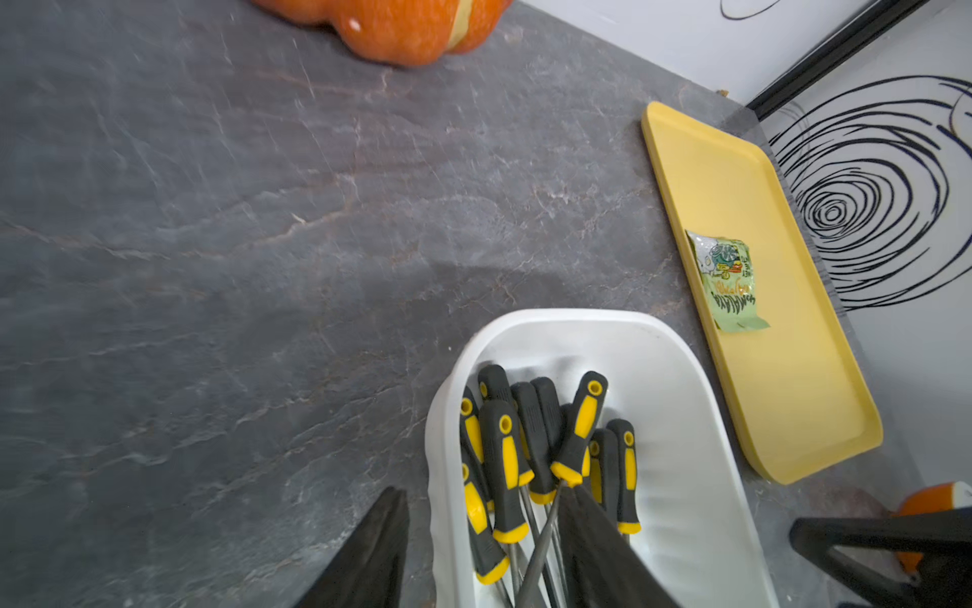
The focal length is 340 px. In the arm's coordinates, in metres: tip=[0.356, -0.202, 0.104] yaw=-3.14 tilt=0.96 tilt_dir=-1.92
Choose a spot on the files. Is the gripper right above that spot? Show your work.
Files: pixel (505, 464)
Spot straight below the gripper: (449, 493)
Gap right in the image ~ 0.043 m
Gap up in the image ~ 0.009 m
Image right, in the arm's axes = (cos(yaw), sin(yaw)) = (cos(-3.14), sin(-3.14)) = (-1.000, -0.002)
Image up, in the arm's axes = (-sin(yaw), cos(yaw)) = (0.002, -1.000)
Move = gap right * image right + gap up * image up = 0.043 * (-1.000, -0.002) + 0.009 * (0.002, -1.000) = (-0.043, -0.009) m
Goal = tip + move = (0.356, -0.202) + (-0.043, -0.009) = (0.313, -0.211) m
Distance to move = sqrt((-0.043)**2 + (-0.009)**2) = 0.044 m
Lined up (within 0.02 m)? 0.044 >= 0.02, so no
